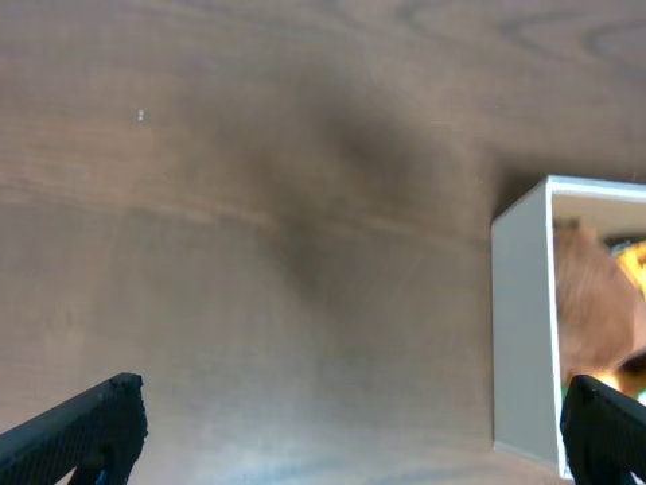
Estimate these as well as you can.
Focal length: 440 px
Is it the surface at (357, 280) or the surface at (298, 50) that's closer to the camera? Tell me briefly.
=> Closer: the surface at (357, 280)
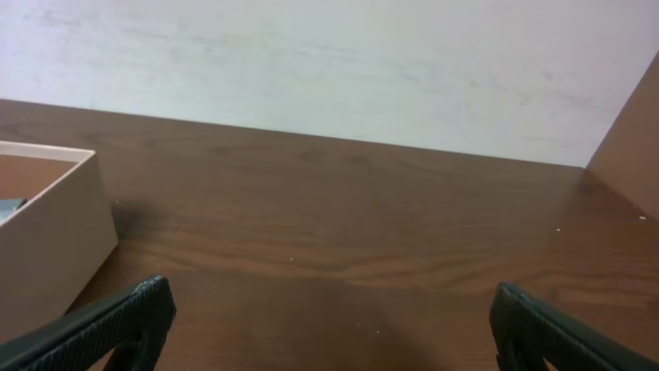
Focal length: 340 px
Is it the surface at (53, 301) or the surface at (487, 328) that's closer to the camera? Tell me briefly.
=> Closer: the surface at (53, 301)
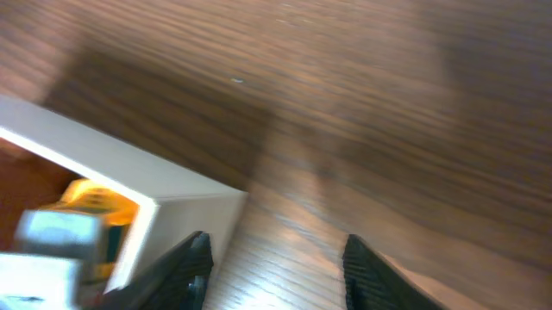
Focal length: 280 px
Is it the surface at (351, 145) or the surface at (60, 68) that's closer to the camera? Tell me briefly.
=> Closer: the surface at (351, 145)
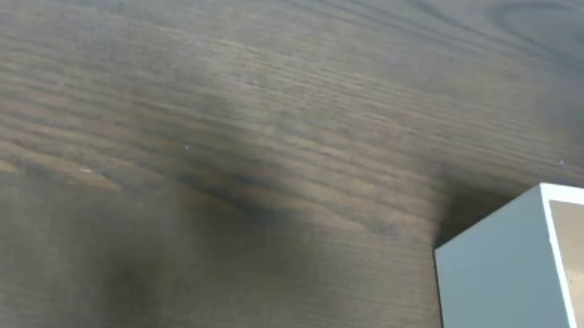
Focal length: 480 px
Is it the surface at (580, 117) or the surface at (8, 74) that's closer to the camera? Tell me briefly.
=> Closer: the surface at (8, 74)
